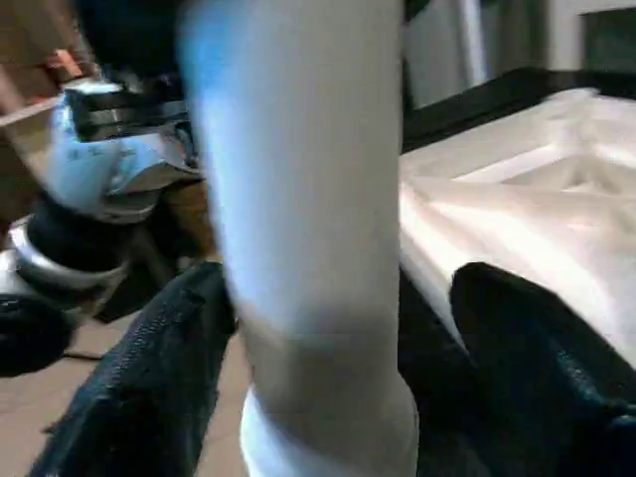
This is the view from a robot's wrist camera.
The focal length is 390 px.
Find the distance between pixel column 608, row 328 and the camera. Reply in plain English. The distance between the lens and pixel column 608, row 328 is 29.0 cm.
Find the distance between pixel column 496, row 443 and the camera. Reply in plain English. The distance between the lens and pixel column 496, row 443 is 24.7 cm.
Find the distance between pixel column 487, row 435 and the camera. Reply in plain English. The distance between the lens and pixel column 487, row 435 is 25.3 cm.
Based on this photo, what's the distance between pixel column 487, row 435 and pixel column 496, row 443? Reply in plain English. Pixel column 487, row 435 and pixel column 496, row 443 sit about 0.7 cm from each other.
